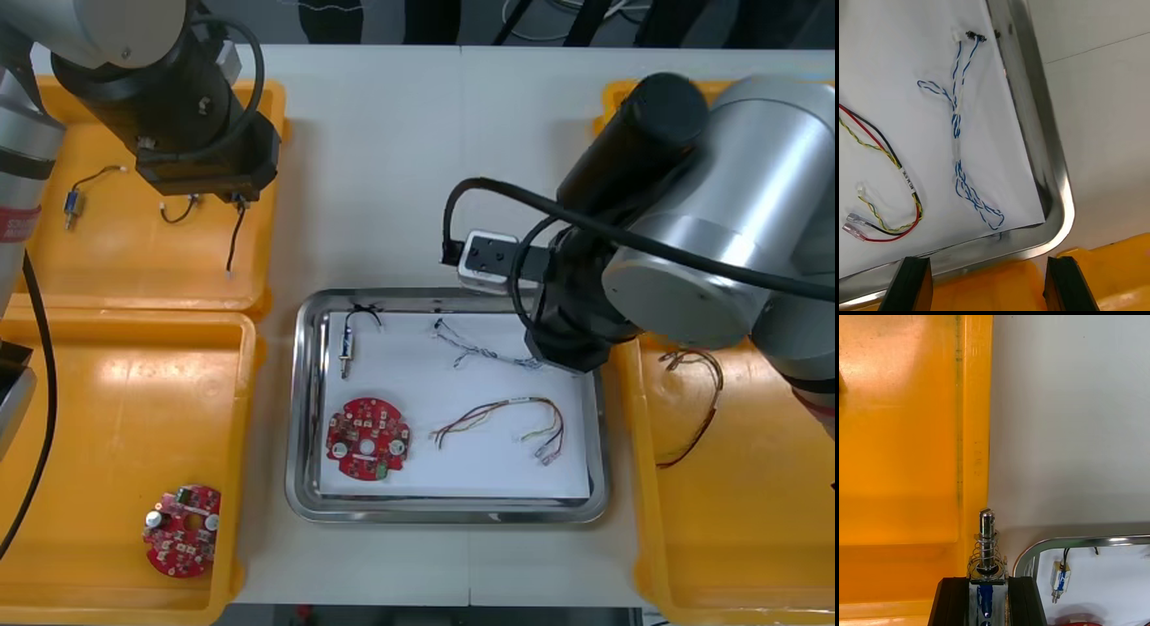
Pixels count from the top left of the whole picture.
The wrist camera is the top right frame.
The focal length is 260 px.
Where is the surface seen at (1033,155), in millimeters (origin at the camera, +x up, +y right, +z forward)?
(0, 33, 218)

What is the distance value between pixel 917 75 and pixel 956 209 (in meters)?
0.12

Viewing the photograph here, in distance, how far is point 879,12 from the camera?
0.589 feet

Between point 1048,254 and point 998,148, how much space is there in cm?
12.5

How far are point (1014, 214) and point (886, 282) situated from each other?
0.417ft

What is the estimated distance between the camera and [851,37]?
0.601 ft

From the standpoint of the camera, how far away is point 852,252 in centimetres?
23.9

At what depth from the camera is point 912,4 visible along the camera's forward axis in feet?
0.59

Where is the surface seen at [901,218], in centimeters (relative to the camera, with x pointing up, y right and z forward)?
(-5.7, -8.4, 23.2)

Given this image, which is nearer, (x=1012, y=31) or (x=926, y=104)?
(x=1012, y=31)

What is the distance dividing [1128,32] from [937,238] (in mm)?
242

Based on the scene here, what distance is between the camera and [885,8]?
17.9 centimetres

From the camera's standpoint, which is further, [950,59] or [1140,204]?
[1140,204]

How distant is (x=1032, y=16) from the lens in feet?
0.63

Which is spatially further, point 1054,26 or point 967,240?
point 967,240

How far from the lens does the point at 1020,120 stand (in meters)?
0.21

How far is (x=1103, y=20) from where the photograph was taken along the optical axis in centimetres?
19.6
